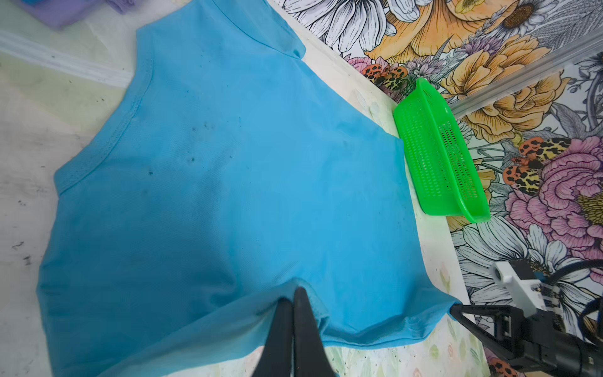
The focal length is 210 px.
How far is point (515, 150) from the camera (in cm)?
61.9
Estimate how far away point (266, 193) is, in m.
0.266
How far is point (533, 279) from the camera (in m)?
0.338
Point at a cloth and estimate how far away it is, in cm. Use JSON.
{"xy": [233, 193], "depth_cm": 23.9}
